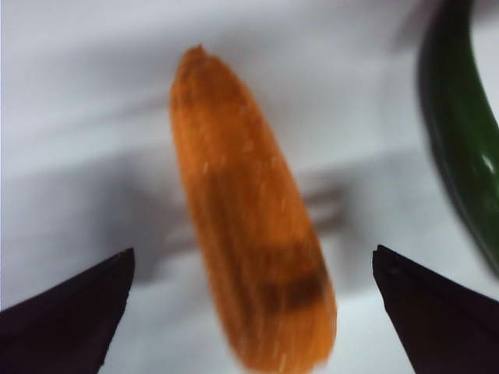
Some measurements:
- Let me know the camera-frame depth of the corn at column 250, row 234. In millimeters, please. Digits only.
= 128
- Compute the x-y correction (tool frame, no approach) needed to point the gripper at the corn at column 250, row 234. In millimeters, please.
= left: 2, then up: 11
